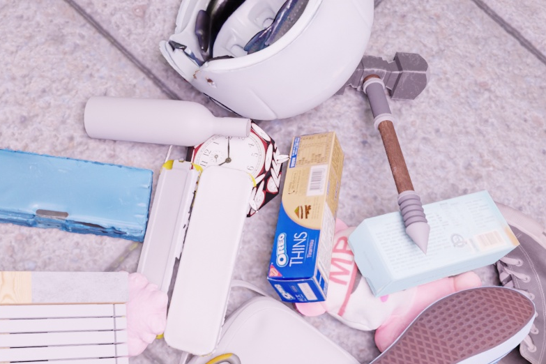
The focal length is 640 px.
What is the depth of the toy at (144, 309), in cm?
69.7
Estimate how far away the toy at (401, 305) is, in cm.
75.5
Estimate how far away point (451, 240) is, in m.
0.684
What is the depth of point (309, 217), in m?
0.712
